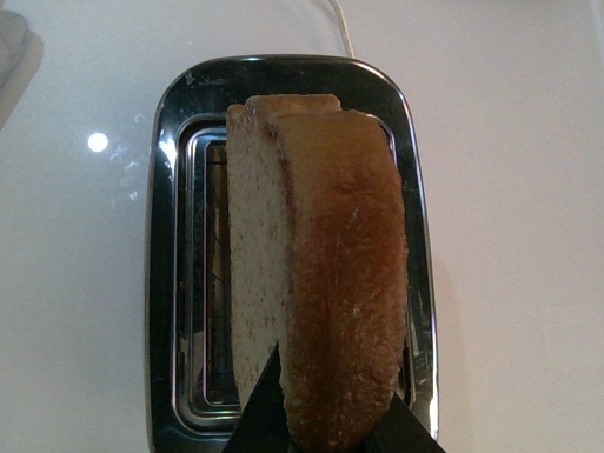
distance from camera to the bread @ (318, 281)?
6.3 cm.

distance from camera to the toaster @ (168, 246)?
25.1 cm.

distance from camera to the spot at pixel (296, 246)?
6.4 cm.

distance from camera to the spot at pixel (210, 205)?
26.2 cm.

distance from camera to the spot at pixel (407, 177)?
26.9 cm.

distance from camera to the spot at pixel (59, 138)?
45.0 cm.

